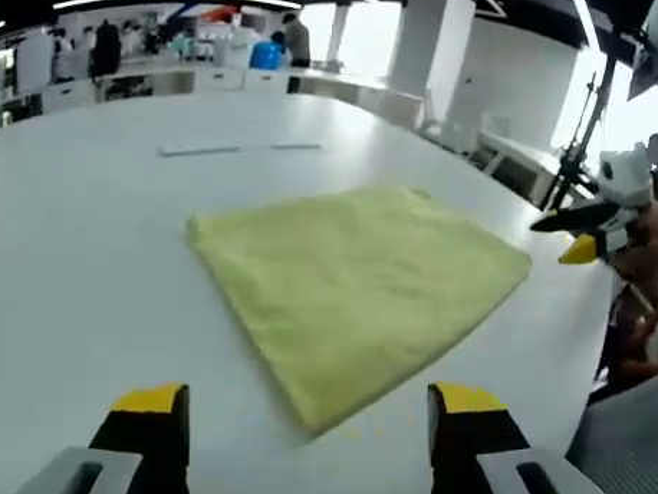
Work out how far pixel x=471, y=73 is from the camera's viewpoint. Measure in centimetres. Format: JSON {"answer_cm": 396.9}
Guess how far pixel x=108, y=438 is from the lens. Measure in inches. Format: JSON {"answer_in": 2.2}
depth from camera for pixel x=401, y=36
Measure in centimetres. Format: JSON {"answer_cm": 375.4}
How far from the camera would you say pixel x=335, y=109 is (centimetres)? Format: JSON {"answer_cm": 94.8}
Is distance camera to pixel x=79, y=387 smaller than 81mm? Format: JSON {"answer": false}
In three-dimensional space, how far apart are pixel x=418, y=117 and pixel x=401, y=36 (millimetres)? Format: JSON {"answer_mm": 1751}
